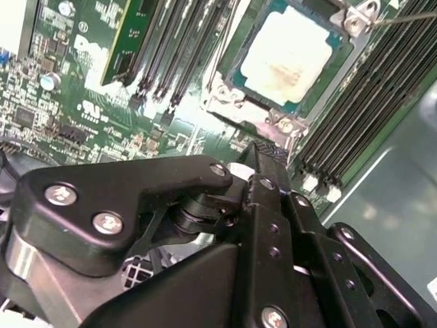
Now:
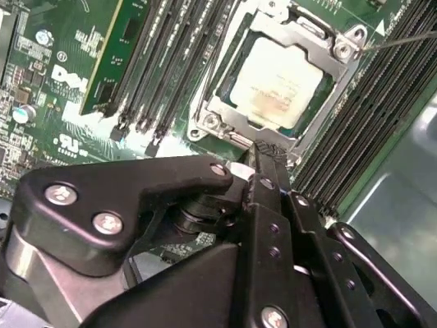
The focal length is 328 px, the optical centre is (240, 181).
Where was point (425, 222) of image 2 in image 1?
[420, 196]
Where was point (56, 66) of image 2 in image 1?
[78, 36]
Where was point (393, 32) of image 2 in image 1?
[407, 5]
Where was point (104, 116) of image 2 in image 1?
[123, 85]
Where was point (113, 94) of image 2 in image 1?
[131, 63]
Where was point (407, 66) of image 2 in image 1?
[420, 40]
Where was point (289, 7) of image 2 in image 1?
out of view
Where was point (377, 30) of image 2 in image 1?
[391, 2]
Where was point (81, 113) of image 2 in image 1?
[102, 83]
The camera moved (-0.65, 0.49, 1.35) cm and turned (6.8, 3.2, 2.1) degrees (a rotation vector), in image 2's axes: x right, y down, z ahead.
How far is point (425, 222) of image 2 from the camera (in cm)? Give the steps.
Match in image 1: (420, 196)
Lens distortion: small
Without the rotation = (420, 196) rotated by (-6.8, -3.2, -2.1) degrees = (400, 228)
Parallax in x = 400 - 425 = -25 px
Pixels from centre = 400 - 240 = 160 px
Depth = (focal length * move right - pixels from centre * move ahead) / parallax = (328 * (-0.65) - 160 * 1.35) / (-25) = (-213.2 - 216) / (-25) = -429.2 / (-25) = 17.2 cm
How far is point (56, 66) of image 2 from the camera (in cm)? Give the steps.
Match in image 1: (78, 36)
Lens distortion: small
Without the rotation = (78, 36) rotated by (-6.8, -3.2, -2.1) degrees = (58, 83)
Parallax in y = 83 - 66 = 17 px
Pixels from centre = 83 - 181 = -98 px
Depth = (focal length * move down - pixels from centre * move ahead) / parallax = (328 * 0.49 - (-98) * 1.35) / 17 = (160.72 - (-132.3)) / 17 = 293.02 / 17 = 17.2 cm
